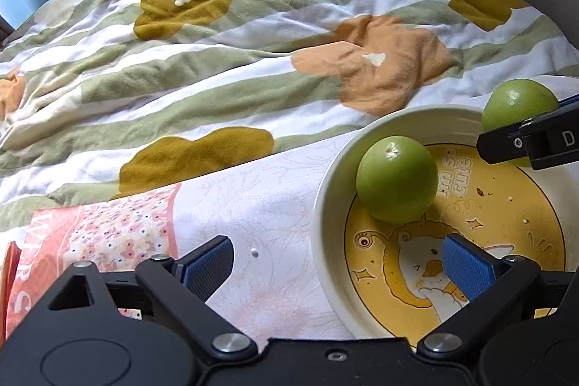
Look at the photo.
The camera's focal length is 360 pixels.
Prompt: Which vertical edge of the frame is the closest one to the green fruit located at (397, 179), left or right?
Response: right

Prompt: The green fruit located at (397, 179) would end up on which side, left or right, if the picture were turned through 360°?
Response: right

